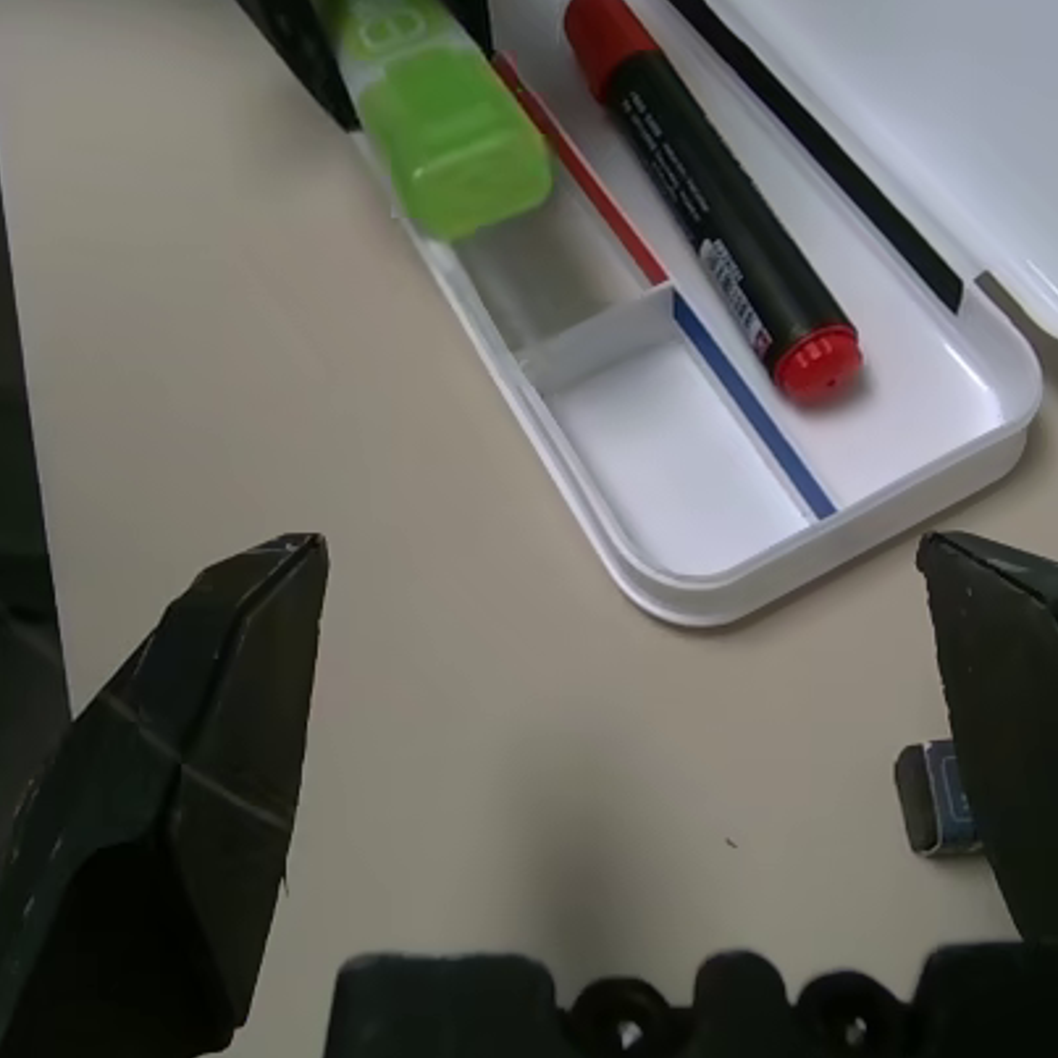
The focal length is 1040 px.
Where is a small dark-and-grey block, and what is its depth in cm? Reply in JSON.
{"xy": [933, 802], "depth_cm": 15.5}
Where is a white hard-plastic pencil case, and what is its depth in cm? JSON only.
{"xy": [689, 526], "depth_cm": 19.5}
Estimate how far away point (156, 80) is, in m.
0.278
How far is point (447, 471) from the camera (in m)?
0.210
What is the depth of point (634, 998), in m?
0.064
